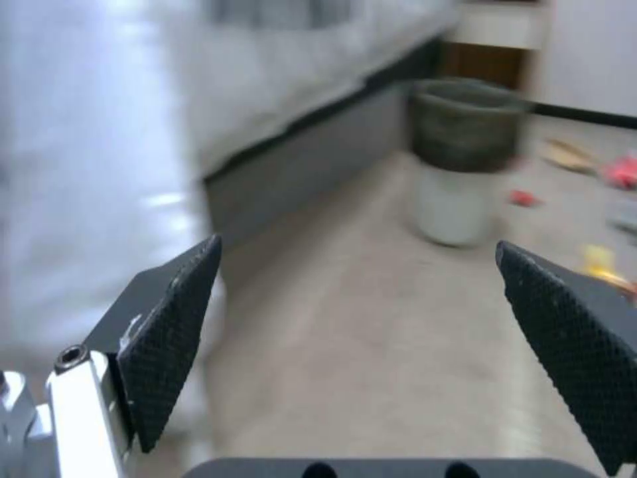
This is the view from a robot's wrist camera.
The distance between the lens and the point at (502,216) is 91 centimetres.
Checking the point at (471,347) against the can at (464,160), the farther from the camera turns out to be the can at (464,160).
The camera's distance to the point at (470,166) is greater than its distance to the point at (497,388) by 19 centimetres.
Going straight from the point at (471,347) to the can at (464,160) covers 30 centimetres.
The point at (568,60) appears at a camera distance of 161 centimetres.
From where the picture was taken, the point at (181,202) is about 33 centimetres away.
A string stretched from the point at (502,216) to the point at (181,202) would measure 88 centimetres.
